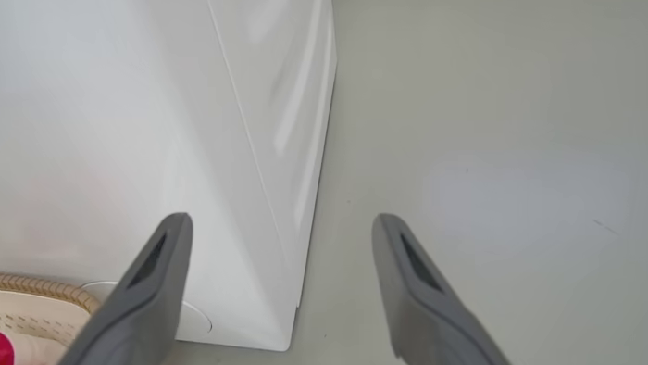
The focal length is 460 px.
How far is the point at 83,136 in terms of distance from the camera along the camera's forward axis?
0.200 metres

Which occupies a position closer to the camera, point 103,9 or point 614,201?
point 103,9

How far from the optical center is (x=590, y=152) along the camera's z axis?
0.536m

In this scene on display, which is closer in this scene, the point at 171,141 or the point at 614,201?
the point at 171,141

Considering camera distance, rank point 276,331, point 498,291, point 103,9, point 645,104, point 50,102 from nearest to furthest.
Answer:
point 103,9
point 50,102
point 276,331
point 498,291
point 645,104

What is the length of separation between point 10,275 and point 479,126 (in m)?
0.526

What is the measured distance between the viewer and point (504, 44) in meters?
0.693

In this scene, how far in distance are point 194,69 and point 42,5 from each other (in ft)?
0.202

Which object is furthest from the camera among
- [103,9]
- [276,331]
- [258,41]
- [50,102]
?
[276,331]

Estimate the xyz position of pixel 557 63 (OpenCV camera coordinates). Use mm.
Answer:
(312, -160, 650)

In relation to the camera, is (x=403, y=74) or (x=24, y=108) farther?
(x=403, y=74)

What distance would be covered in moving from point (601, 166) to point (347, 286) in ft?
1.007

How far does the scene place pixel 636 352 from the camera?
1.267ft

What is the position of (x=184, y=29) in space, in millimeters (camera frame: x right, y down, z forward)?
(-57, -62, 181)

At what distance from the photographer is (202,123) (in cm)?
19.9

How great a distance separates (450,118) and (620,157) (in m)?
0.185

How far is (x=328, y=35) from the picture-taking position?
0.595 metres

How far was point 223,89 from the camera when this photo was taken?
0.734 feet

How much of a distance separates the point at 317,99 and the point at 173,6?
0.342 metres

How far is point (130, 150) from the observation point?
0.204 meters

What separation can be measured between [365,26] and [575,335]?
55.6 centimetres

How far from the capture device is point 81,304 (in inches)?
12.08

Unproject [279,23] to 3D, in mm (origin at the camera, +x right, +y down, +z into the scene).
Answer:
(-33, -117, 336)
